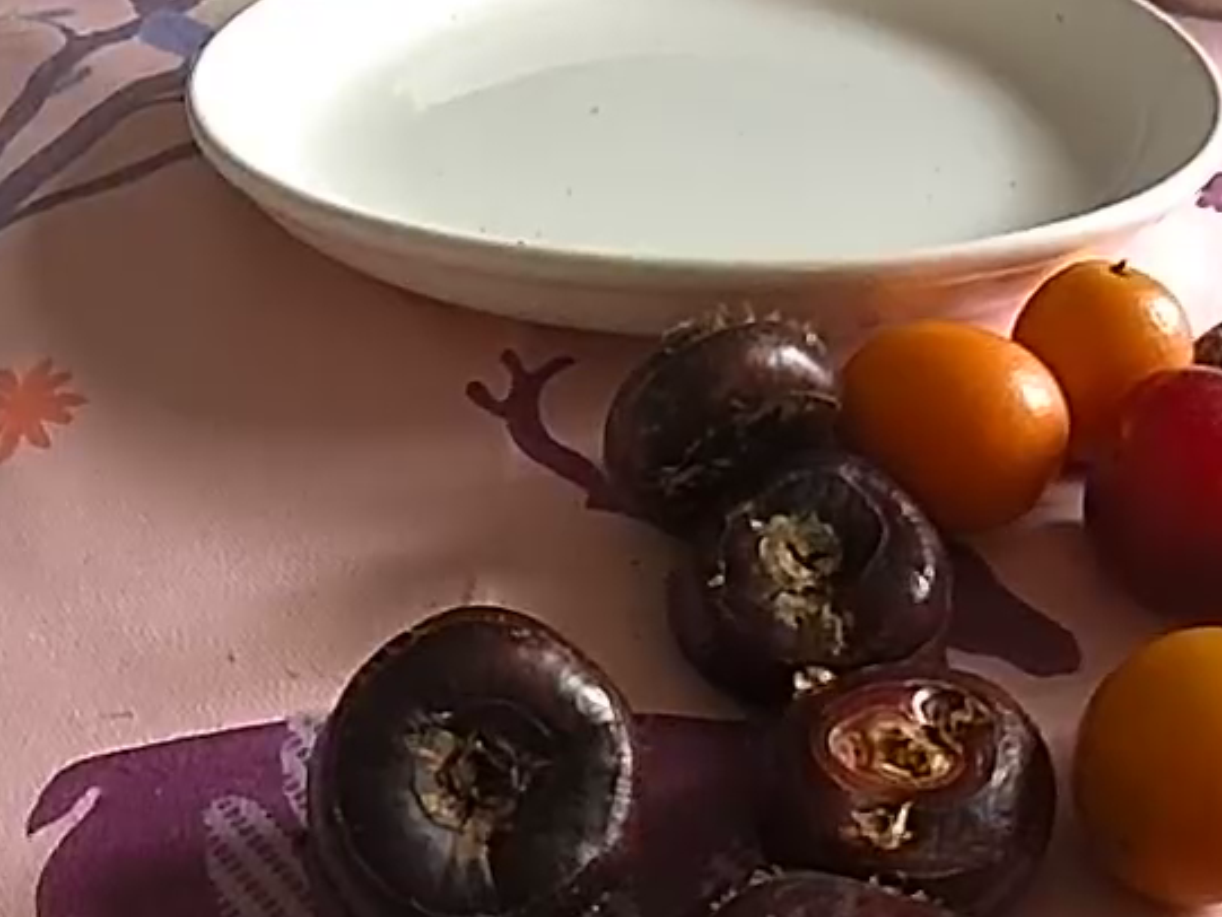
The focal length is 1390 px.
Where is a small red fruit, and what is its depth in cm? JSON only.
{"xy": [1200, 475], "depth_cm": 19.9}
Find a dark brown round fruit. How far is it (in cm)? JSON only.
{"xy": [470, 769], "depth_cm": 17.4}
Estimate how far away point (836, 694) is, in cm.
18.2
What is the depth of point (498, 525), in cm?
24.4
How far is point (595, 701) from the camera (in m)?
0.177
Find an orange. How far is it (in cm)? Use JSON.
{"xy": [1211, 760], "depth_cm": 15.9}
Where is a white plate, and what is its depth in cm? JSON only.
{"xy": [647, 118], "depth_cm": 35.0}
